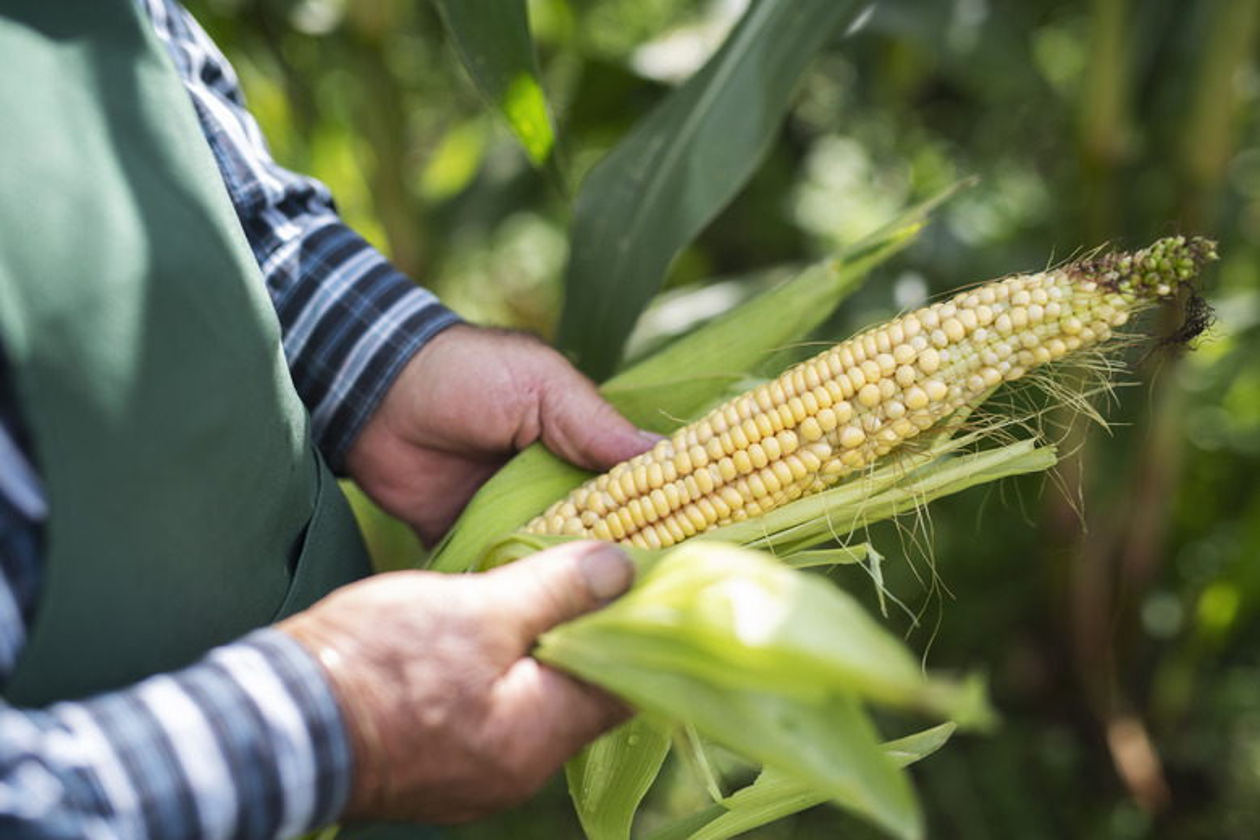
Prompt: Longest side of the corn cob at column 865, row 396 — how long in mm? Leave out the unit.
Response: 195

